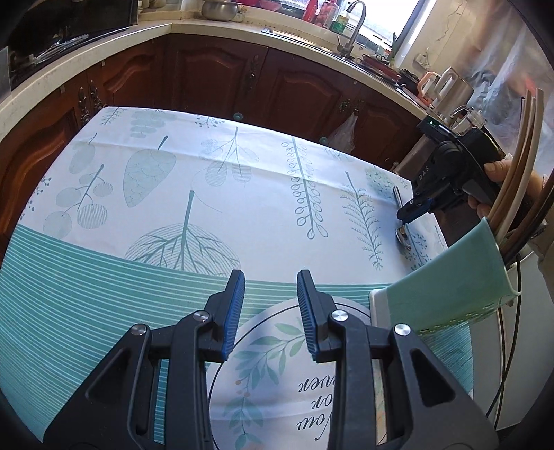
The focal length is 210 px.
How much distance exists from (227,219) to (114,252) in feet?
0.391

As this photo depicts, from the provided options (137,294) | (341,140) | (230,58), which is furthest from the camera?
(341,140)

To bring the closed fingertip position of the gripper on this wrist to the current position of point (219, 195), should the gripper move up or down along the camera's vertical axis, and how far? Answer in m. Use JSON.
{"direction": "up", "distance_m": 0.061}

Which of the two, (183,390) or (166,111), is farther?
(166,111)

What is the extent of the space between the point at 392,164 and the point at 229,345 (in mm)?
1230

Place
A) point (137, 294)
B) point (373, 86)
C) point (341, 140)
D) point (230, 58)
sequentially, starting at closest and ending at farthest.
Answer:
point (137, 294) → point (230, 58) → point (373, 86) → point (341, 140)

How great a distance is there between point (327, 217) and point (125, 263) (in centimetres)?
22.9

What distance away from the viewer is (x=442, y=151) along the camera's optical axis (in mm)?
169

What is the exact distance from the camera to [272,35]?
1.765ft

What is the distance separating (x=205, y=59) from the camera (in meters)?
0.567

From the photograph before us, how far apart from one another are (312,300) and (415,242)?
0.309m

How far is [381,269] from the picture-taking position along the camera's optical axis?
0.805 feet

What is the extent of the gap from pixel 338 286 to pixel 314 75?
75.6cm

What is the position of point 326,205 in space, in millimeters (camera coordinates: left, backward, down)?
(-69, -274, -18)

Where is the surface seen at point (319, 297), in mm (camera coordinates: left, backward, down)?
(-22, -95, 37)

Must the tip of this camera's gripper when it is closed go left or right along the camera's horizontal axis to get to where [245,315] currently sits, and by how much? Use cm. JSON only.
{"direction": "left", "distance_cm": 2.3}

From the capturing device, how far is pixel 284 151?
0.311 meters

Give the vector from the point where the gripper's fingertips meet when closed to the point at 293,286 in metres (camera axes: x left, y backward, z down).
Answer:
(-0.020, -0.066, 0.029)

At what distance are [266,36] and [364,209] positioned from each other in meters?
0.658

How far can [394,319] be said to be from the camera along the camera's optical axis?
171 millimetres

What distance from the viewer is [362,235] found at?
10.52 inches

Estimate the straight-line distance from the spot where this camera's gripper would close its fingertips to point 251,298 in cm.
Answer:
6.1

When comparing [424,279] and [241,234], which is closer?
[424,279]

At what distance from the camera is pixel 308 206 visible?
0.860 ft

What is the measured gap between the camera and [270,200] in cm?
24.7

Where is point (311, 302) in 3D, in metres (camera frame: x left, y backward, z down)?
(-0.017, -0.092, 0.038)

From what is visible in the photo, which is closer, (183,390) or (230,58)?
(183,390)
